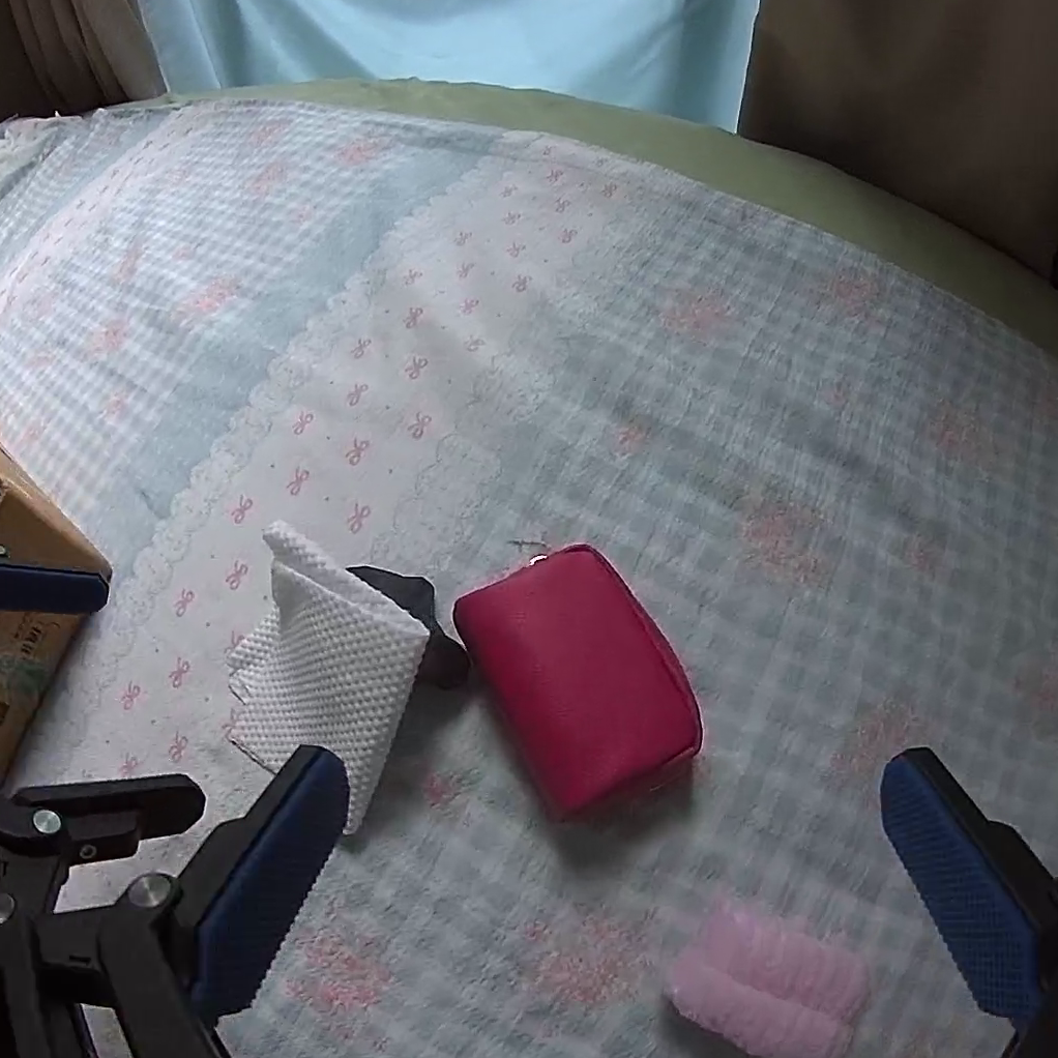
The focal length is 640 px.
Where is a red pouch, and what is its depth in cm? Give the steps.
Pixel: (587, 681)
Edge pixels: (528, 565), (641, 790)
Span in the image = √((641 − 528)² + (790 − 565)²) = 252 px
True span ≈ 10.0 cm
Distance = focal length × true span / span in the image = 640 × 10.0 / 252 = 25.4 cm
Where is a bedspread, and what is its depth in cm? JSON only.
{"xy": [443, 350], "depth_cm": 35.1}
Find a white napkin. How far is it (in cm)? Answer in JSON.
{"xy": [328, 668], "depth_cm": 24.3}
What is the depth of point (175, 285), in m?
0.389
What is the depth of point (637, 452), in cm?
32.5
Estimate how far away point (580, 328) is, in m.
0.358
